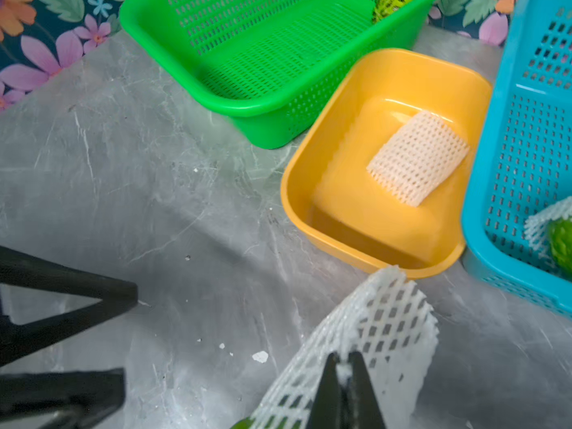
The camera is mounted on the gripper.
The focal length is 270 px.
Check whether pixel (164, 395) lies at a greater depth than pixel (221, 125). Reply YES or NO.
NO

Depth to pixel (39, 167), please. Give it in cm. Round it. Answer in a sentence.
Looking through the camera, pixel (39, 167) is about 40 centimetres away.

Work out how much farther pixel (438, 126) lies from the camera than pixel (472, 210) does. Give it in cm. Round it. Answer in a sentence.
From the camera, pixel (438, 126) is more distant than pixel (472, 210) by 12 centimetres.

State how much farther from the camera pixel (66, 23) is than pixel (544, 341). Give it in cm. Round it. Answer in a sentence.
From the viewpoint, pixel (66, 23) is farther than pixel (544, 341) by approximately 32 centimetres.

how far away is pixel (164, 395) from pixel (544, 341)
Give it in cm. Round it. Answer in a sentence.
The actual distance between pixel (544, 341) and pixel (164, 395) is close to 33 centimetres.

